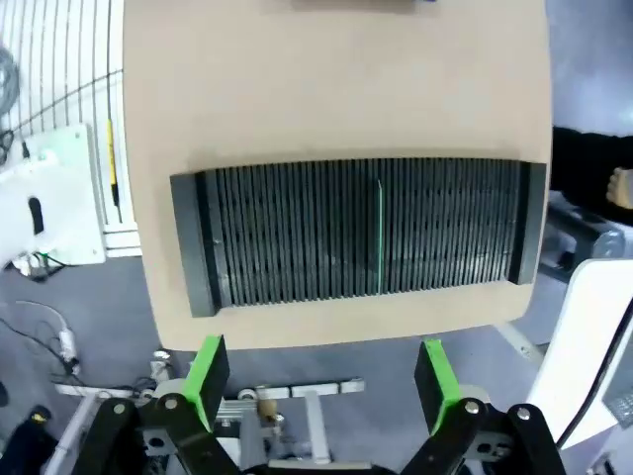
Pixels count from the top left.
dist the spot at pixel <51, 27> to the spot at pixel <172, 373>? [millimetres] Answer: 1492
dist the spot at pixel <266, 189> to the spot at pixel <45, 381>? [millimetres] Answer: 2002
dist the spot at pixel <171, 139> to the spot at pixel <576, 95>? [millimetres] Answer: 1775
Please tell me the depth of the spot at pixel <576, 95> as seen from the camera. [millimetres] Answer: 1268
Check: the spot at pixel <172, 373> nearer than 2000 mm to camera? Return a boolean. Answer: true
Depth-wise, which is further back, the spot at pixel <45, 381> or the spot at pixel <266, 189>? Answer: spot at pixel <45, 381>
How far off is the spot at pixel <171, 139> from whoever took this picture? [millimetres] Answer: 392
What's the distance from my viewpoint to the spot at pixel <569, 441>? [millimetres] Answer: 743
